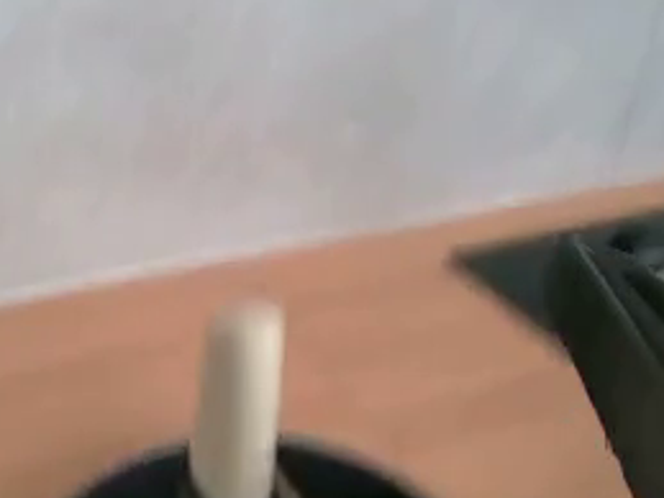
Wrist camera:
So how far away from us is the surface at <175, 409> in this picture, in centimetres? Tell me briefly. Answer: Around 59.1 cm.
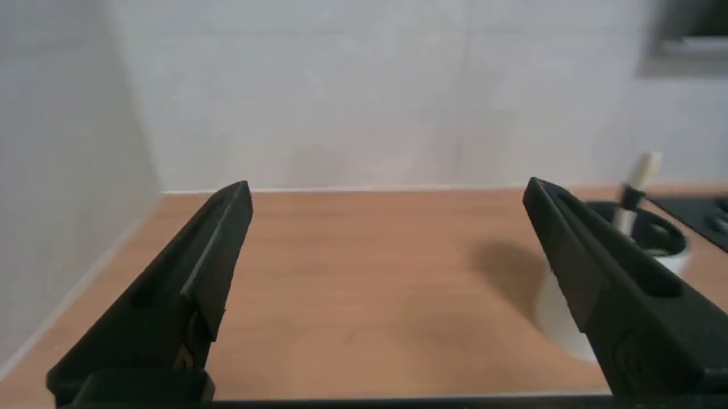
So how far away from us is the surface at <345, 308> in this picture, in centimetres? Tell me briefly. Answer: Around 63.0 cm.
